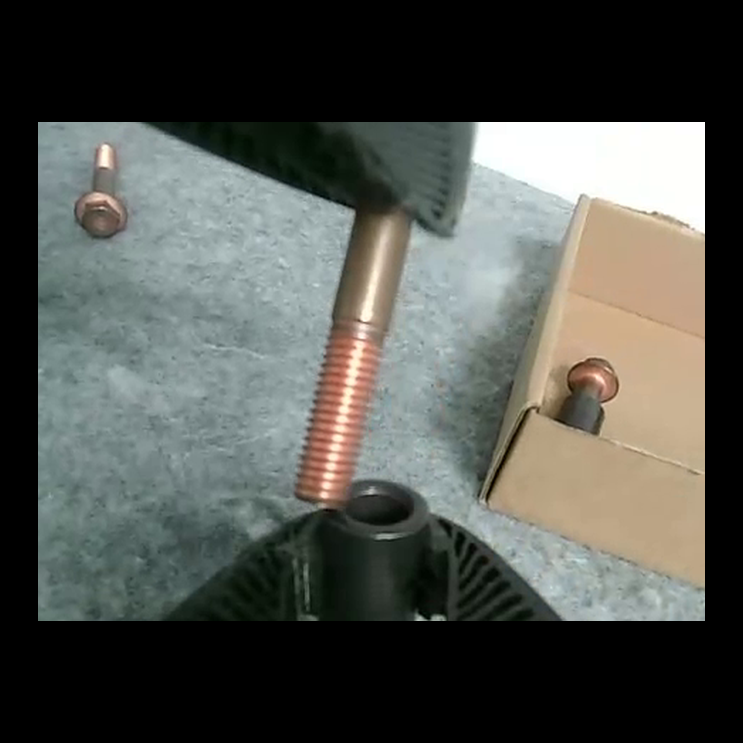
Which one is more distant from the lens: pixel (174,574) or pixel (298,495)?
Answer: Pixel (174,574)
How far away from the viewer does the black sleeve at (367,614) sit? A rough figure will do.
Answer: 0.11 m
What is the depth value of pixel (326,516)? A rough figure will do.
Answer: 0.11 m
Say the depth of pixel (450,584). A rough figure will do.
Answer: 0.10 m
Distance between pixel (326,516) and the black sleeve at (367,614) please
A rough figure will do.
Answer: 0.02 m
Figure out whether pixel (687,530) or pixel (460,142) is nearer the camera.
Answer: Pixel (460,142)
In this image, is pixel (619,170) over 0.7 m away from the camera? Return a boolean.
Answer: False
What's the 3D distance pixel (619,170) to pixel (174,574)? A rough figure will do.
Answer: 0.33 m
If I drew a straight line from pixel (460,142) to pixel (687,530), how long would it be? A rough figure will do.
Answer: 0.16 m
